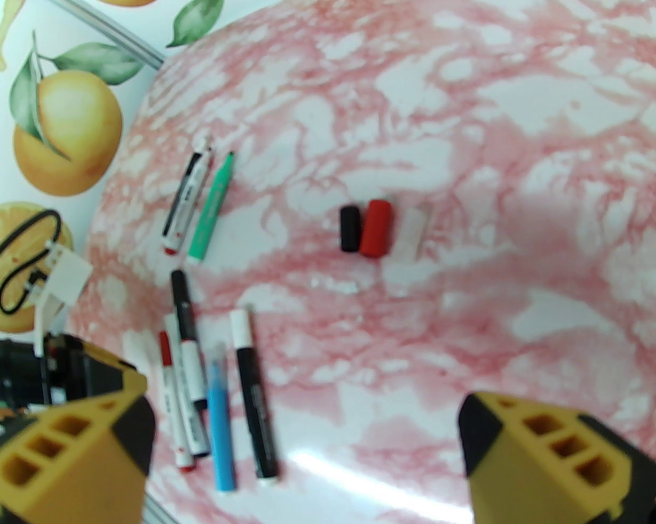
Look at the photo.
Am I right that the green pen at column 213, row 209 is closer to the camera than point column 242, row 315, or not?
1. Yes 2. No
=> 2
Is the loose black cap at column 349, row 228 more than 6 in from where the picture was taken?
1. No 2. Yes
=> 2
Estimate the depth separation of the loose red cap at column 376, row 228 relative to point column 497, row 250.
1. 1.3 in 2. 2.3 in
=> 1
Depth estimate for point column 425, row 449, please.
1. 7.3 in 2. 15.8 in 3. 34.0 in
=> 1
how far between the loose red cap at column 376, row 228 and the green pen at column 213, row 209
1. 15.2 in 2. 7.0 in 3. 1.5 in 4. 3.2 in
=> 2
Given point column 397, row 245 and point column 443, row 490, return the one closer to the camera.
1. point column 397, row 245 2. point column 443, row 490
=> 2
